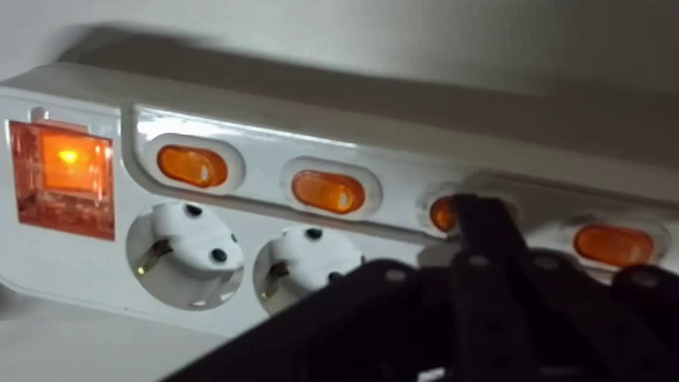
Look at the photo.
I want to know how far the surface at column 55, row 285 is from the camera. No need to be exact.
Depth: 209 mm.
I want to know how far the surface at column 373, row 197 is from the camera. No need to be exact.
Depth: 177 mm.
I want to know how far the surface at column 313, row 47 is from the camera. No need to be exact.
Depth: 197 mm.
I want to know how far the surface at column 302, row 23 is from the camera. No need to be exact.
Depth: 195 mm.
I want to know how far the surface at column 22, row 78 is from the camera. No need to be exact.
Depth: 192 mm.
